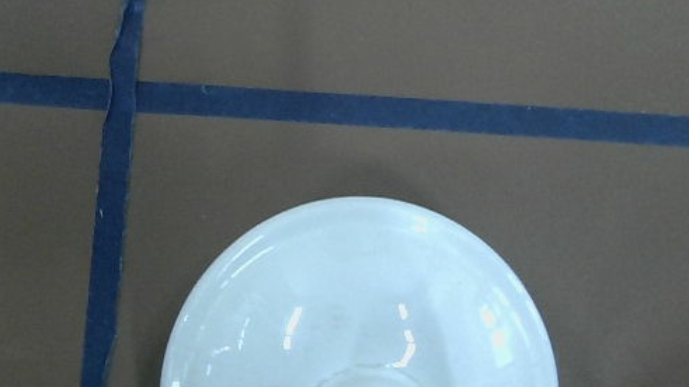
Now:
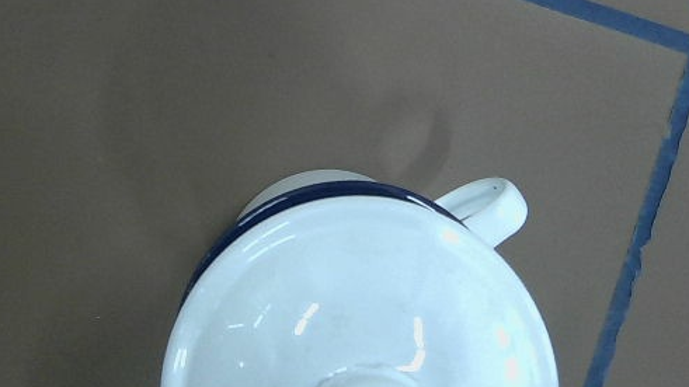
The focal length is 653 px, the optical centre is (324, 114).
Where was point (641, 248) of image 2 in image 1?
out of view
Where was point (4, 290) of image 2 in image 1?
out of view
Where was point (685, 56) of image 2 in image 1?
out of view
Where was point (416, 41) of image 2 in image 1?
out of view
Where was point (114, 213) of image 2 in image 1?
out of view
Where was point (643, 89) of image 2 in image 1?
out of view
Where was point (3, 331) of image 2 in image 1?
out of view
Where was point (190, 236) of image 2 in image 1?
out of view
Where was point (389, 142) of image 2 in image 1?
out of view
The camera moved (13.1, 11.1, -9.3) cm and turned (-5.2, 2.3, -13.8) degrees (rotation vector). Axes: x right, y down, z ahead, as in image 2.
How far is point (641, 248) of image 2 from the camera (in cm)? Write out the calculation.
In image 1: out of view, so can't triangulate
Depth by eye ≈ 31.6 cm
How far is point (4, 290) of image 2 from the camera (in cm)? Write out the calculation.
In image 1: out of view, so can't triangulate
Depth by eye ≈ 29.9 cm
